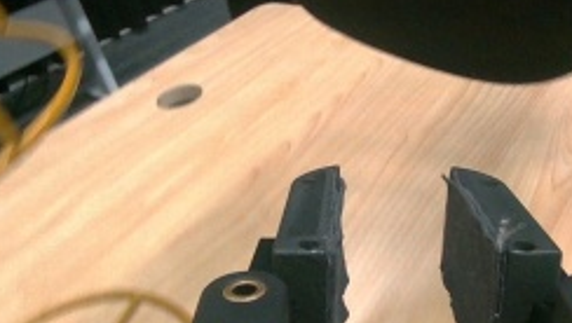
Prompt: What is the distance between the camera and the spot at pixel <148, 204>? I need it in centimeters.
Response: 42.7 cm.

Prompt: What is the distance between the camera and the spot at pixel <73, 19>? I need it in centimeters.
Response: 179.1 cm.

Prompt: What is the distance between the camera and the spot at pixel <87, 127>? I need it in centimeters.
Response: 55.4 cm.

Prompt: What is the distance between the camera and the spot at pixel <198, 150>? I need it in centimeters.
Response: 47.7 cm.

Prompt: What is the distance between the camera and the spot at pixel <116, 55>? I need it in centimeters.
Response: 237.6 cm.

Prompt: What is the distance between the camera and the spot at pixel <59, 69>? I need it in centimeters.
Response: 223.8 cm.

